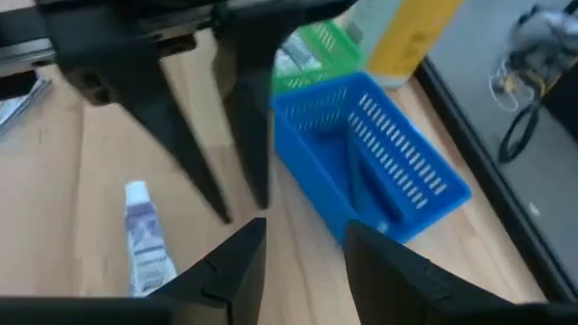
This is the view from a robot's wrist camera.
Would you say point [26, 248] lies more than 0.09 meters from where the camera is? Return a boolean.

true

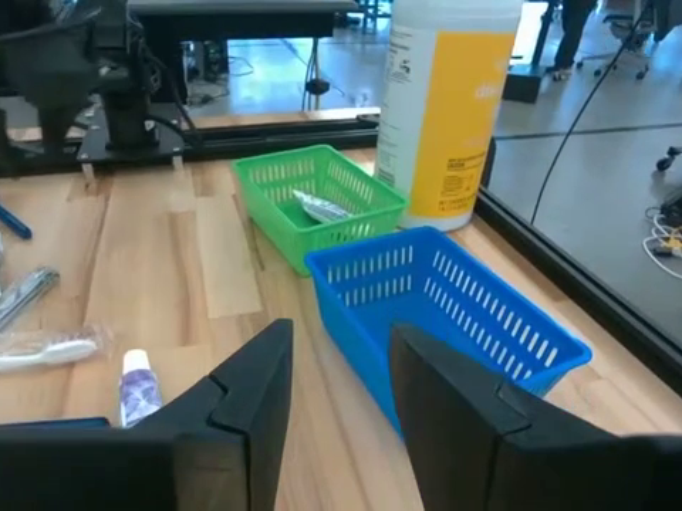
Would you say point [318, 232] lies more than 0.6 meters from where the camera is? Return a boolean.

false

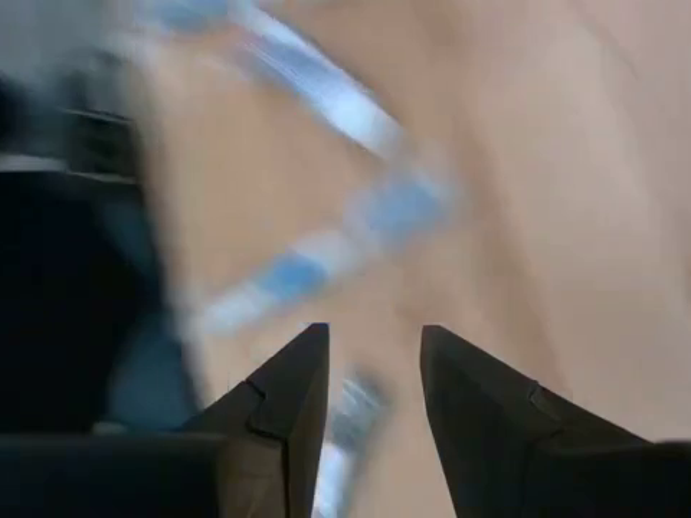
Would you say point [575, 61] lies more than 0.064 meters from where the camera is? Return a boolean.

true

